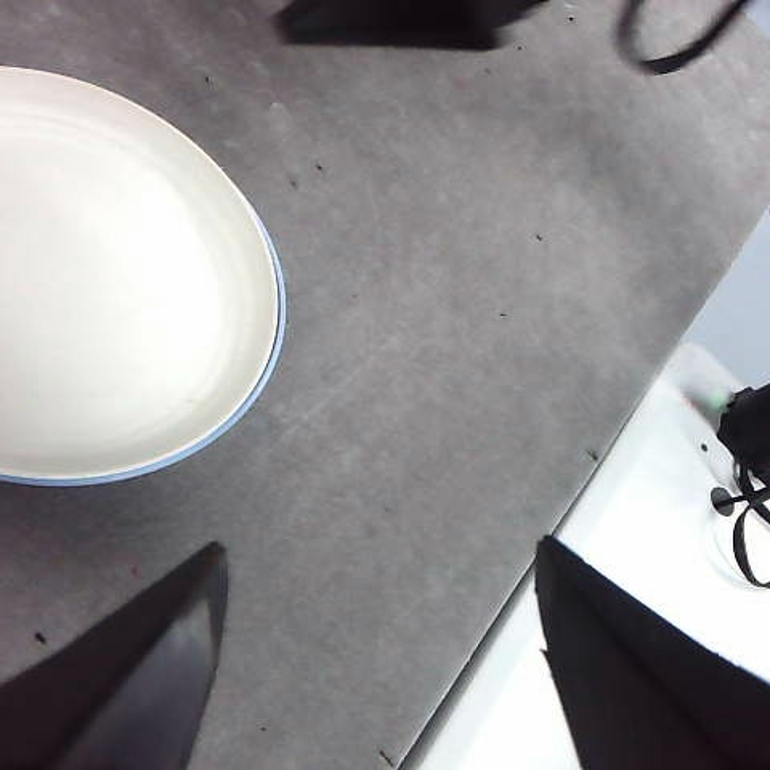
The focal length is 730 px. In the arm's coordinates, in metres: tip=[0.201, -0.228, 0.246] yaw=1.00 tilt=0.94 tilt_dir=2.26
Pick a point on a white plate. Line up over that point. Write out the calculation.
White plate: at (74, 281)
Where the gripper would land: (185, 706)
Gap right in the image ~ -0.075 m
Gap up in the image ~ 0.159 m
Image right, in the arm's axes = (cos(yaw), sin(yaw)) = (cos(1.00), sin(1.00)) = (0.540, 0.841)
Image up, in the arm's axes = (-sin(yaw), cos(yaw)) = (-0.841, 0.540)
Move = gap right * image right + gap up * image up = -0.075 * (0.540, 0.841) + 0.159 * (-0.841, 0.540) = (-0.174, 0.023) m
New position = tip + move = (0.201, -0.228) + (-0.174, 0.023) = (0.027, -0.205) m
Distance to move = sqrt((-0.174)**2 + 0.023**2) = 0.176 m
Lined up already (within 0.02 m)? 0.176 >= 0.02, so no
